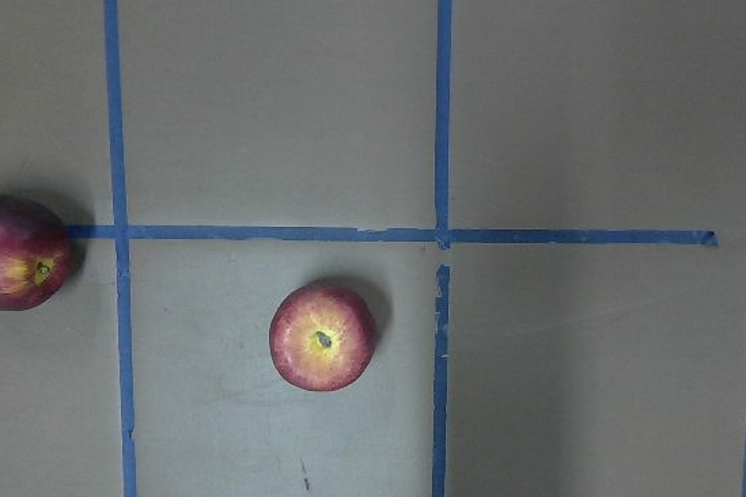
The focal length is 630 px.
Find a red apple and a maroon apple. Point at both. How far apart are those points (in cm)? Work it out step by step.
Red apple: at (322, 337), depth ≈ 42.1 cm
Maroon apple: at (12, 251), depth ≈ 41.6 cm
Difference across the image ≈ 21.3 cm
Depth difference = 42.1 - 41.6 = 0.5 cm
Straight-line distance = √(difference across the image² + depth difference²) = √(21.3² + 0.5²) = 21.3 cm
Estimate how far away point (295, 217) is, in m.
0.47
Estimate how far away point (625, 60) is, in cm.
45.1
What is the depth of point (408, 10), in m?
0.45
